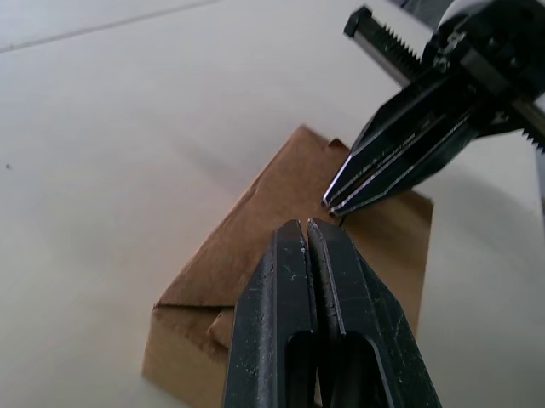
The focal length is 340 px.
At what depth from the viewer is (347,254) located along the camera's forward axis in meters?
0.071

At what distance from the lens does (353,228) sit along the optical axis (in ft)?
0.386

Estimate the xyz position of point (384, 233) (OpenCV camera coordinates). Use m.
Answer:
(0.040, 0.012, 0.120)

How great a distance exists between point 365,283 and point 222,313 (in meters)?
0.042

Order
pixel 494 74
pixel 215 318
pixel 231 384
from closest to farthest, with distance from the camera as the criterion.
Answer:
pixel 231 384
pixel 215 318
pixel 494 74

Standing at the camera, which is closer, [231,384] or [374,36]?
[231,384]

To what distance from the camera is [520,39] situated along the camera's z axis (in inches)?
4.80

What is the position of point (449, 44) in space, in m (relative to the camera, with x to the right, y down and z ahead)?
(0.069, -0.062, 0.132)

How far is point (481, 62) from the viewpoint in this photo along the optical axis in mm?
123

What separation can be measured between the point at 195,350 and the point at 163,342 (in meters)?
0.011

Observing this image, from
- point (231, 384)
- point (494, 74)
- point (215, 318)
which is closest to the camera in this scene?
point (231, 384)

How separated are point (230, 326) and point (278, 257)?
0.030m

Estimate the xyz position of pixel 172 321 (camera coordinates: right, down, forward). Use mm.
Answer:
(-26, 31, 85)

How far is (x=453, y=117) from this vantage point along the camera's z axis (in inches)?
4.84

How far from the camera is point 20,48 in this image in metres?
0.192

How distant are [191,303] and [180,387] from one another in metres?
0.035

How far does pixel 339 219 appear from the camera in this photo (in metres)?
0.118

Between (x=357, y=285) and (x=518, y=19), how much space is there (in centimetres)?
12.5

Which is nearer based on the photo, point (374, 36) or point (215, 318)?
point (215, 318)

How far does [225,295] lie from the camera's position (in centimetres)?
9.1

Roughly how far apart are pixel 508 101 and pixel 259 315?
0.405 feet

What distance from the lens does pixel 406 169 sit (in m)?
0.117
